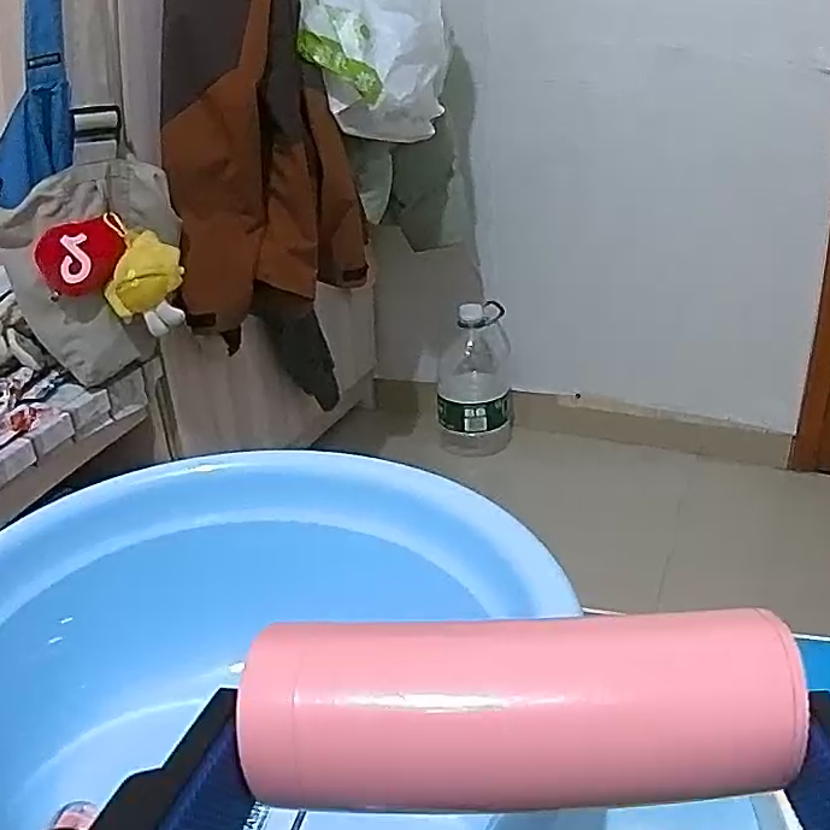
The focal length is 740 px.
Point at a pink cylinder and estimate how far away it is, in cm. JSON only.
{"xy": [671, 707], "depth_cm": 10.1}
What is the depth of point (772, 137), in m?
1.255
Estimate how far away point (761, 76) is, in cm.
119.5
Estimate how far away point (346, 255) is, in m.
1.114
